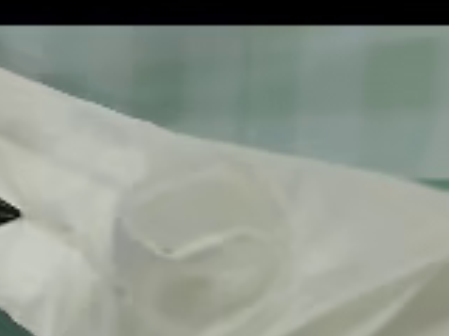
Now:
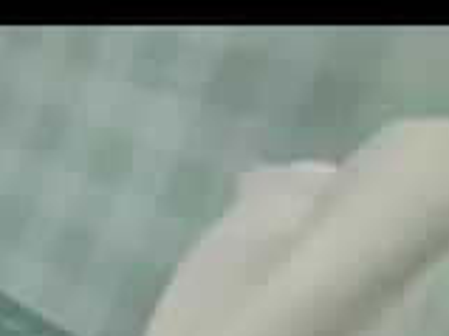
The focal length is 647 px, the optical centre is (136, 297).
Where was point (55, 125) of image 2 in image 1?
out of view
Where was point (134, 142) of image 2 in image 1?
out of view
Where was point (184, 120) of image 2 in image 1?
out of view
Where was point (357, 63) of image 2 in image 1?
out of view
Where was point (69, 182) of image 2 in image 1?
out of view
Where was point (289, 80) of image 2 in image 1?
out of view
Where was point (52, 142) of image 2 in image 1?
out of view
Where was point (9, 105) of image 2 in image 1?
out of view
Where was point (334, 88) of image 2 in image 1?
out of view
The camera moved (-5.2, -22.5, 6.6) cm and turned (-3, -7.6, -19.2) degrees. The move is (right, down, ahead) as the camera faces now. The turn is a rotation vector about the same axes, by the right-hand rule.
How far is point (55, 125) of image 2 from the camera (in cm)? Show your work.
Same point in image 1: out of view, so can't triangulate
Estimated depth ≈ 56.2 cm
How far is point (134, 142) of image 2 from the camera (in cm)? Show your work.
Same point in image 1: out of view, so can't triangulate
Estimated depth ≈ 51.4 cm
